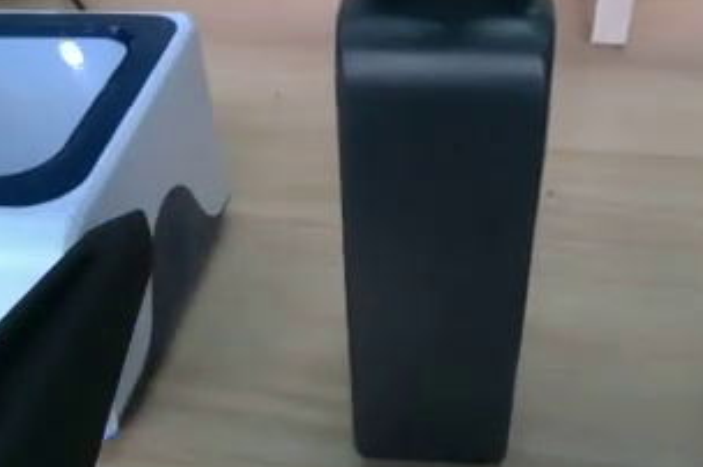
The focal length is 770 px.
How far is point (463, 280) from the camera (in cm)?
13.5
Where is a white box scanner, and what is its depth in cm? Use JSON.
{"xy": [5, 125], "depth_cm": 19.8}
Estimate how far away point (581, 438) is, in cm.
17.9
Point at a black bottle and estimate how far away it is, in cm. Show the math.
Pixel: (447, 24)
Opposite edges: (341, 156), (542, 156)
Apparent span = 542 - 341 = 201 px
Real span ≈ 3.2 cm
Distance = focal length · real span / apparent span = 770 · 3.2 / 201 = 12.3 cm
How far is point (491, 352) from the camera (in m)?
0.145
